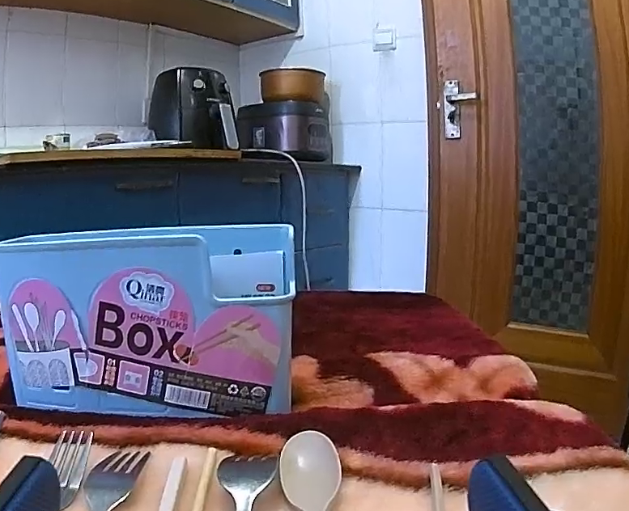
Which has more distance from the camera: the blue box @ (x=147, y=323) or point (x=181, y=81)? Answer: Point (x=181, y=81) sits farther back.
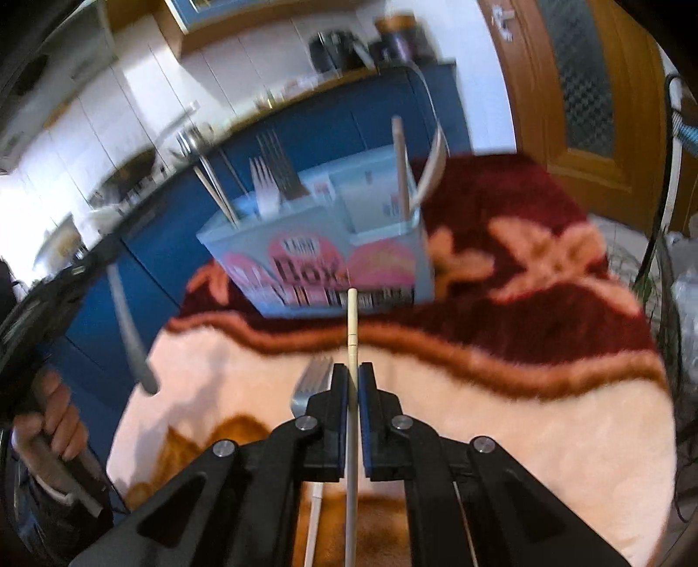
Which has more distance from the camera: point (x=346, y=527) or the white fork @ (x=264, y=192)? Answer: The white fork @ (x=264, y=192) sits farther back.
